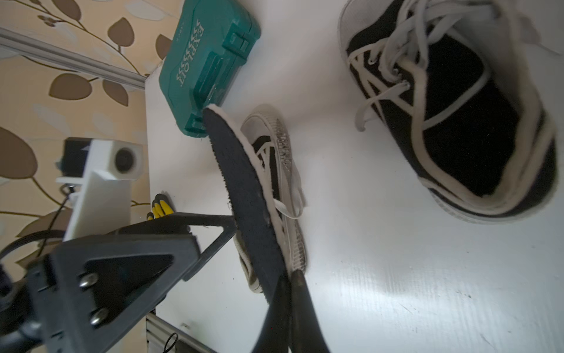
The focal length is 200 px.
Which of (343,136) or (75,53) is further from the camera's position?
(75,53)

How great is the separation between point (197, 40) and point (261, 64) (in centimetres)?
13.7

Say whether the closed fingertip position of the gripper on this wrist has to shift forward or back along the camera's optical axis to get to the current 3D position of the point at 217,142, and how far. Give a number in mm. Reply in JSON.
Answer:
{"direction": "forward", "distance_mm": 25}

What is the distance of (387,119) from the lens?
0.576ft

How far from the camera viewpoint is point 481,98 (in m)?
0.155

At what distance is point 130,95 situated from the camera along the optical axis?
69.4cm

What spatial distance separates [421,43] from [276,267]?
0.590 feet

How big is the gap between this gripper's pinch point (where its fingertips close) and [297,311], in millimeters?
26

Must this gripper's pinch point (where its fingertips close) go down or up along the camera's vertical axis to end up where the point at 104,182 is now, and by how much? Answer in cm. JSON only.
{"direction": "up", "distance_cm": 4.4}

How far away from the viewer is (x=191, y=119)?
0.393m

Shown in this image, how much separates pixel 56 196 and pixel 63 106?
24.2 centimetres

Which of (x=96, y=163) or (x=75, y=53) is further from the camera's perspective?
(x=75, y=53)

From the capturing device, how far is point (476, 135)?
154 millimetres

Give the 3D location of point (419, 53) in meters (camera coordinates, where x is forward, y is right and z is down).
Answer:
(0.156, 0.107, -0.089)

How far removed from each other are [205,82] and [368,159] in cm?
32.9

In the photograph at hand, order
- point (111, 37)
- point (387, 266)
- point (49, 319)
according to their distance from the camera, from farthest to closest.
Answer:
1. point (111, 37)
2. point (387, 266)
3. point (49, 319)

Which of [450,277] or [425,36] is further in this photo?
[450,277]

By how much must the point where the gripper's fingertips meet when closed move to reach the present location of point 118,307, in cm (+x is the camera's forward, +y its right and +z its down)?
(3.4, -11.0, 3.1)

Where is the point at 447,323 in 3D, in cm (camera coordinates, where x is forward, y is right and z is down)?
(19.2, 15.8, 13.6)

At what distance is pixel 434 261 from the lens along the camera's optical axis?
0.650 ft

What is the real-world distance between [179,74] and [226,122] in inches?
15.62

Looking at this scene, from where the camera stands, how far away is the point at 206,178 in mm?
429

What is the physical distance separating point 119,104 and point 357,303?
0.860 meters

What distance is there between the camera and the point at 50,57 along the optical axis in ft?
1.787

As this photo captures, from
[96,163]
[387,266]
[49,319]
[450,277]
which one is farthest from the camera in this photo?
[387,266]

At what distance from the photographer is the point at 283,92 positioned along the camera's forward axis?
0.313m

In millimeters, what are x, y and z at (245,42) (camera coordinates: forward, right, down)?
(345, -68, -213)
